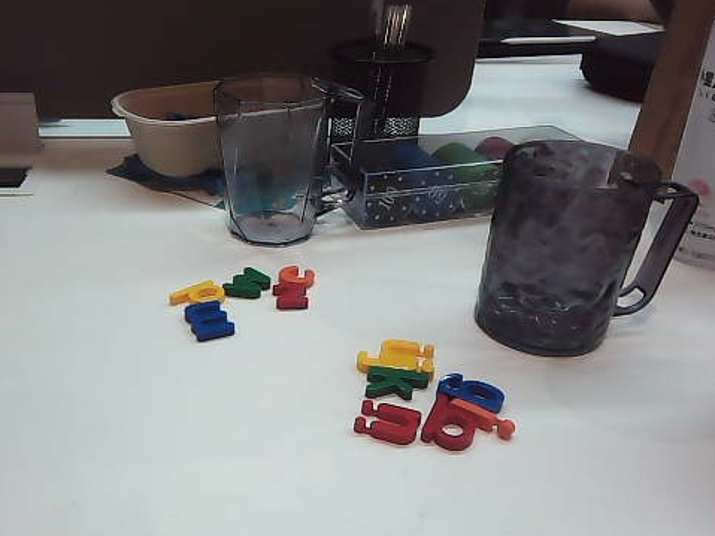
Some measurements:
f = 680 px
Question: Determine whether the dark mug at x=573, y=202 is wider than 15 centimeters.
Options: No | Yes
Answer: No

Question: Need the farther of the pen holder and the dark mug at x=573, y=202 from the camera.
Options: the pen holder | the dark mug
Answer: the pen holder

